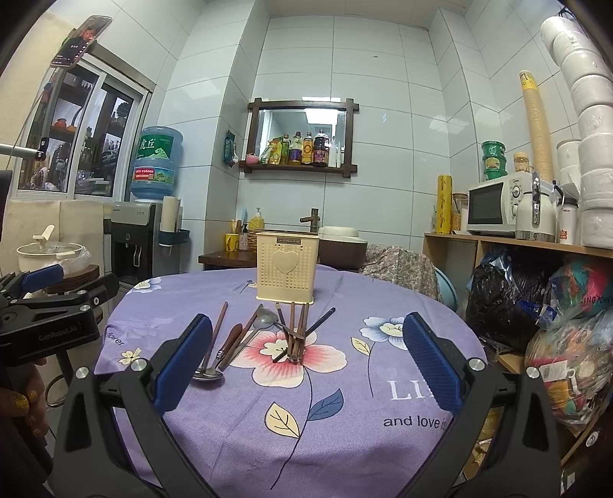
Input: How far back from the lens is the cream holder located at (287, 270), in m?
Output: 0.52 meters
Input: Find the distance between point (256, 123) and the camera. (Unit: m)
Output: 1.48 meters
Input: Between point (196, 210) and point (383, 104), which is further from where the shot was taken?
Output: Point (383, 104)
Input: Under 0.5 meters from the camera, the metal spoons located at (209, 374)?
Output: Yes
